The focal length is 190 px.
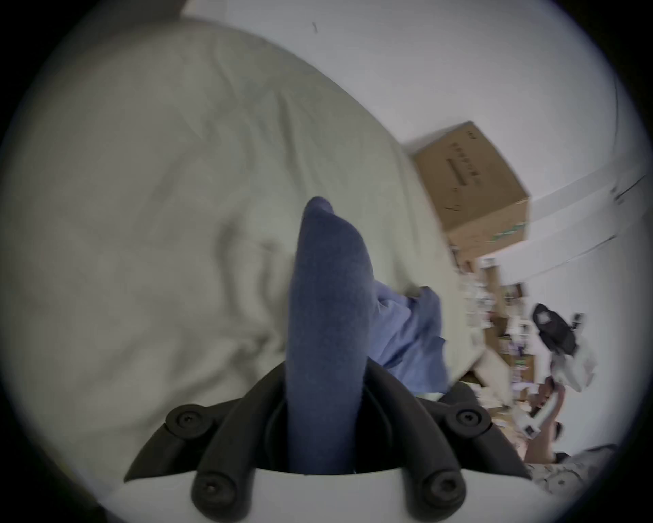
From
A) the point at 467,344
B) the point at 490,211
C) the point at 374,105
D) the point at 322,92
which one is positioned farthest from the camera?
the point at 374,105

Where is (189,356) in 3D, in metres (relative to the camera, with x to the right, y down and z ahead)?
(-0.079, 0.054, 0.084)

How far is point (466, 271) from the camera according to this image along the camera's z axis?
914mm

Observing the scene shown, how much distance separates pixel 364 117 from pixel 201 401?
2.204 ft

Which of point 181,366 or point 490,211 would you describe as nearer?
point 181,366

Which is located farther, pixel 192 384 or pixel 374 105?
pixel 374 105

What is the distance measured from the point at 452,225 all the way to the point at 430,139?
0.59m

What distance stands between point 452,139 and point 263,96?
1.18m

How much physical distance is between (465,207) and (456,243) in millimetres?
203

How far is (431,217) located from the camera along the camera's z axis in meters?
0.60

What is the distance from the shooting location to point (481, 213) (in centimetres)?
68.2

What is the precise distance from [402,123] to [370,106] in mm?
215

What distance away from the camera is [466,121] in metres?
0.74

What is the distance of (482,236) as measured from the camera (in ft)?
2.59

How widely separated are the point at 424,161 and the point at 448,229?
19.05 inches

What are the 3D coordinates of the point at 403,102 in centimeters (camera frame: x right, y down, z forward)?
(39.7, -82.5, 72.3)

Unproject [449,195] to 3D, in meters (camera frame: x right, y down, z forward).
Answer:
(0.626, -0.343, 0.823)

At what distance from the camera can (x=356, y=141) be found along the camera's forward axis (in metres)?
0.33

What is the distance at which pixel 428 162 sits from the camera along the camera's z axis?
0.95 meters

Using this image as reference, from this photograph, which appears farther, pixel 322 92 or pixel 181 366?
pixel 322 92

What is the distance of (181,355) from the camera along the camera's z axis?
0.266 feet

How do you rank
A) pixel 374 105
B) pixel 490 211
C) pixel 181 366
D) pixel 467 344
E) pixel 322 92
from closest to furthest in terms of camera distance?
pixel 181 366, pixel 322 92, pixel 467 344, pixel 490 211, pixel 374 105

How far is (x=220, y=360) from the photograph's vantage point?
0.10m
